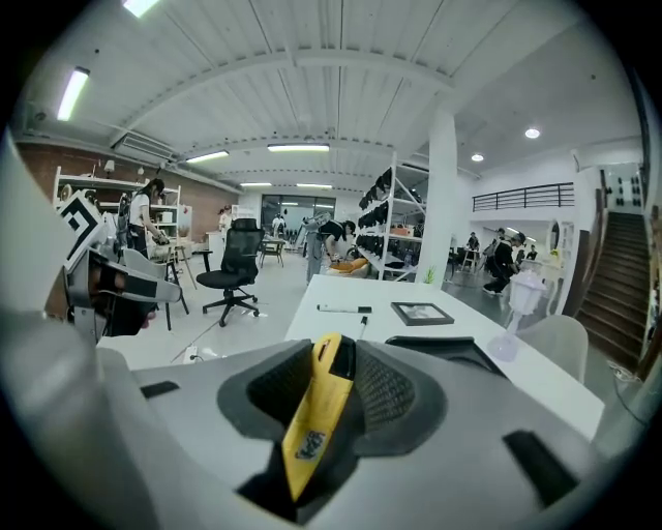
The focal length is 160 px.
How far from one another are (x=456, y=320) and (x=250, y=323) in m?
1.767

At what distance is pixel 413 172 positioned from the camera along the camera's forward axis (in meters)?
1.720

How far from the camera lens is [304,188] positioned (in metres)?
5.121

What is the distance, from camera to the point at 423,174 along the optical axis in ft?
5.633

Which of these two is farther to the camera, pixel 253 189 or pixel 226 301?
pixel 253 189

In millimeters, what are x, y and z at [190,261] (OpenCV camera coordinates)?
(-4081, -106, 3553)

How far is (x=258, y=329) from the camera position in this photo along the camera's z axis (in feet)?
4.747

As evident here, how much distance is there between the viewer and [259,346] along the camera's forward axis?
122.5 cm

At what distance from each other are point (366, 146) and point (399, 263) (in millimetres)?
2620

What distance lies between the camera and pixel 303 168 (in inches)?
181.13

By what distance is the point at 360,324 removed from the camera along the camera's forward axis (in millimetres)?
349

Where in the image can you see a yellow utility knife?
[316,409]

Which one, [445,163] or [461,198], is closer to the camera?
[445,163]

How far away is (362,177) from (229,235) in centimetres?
474.0

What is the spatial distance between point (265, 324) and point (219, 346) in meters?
0.522

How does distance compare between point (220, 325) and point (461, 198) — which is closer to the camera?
point (220, 325)

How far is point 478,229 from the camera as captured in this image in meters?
5.028

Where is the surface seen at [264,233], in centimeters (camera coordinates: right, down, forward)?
(-88.7, -40.4, 188.2)
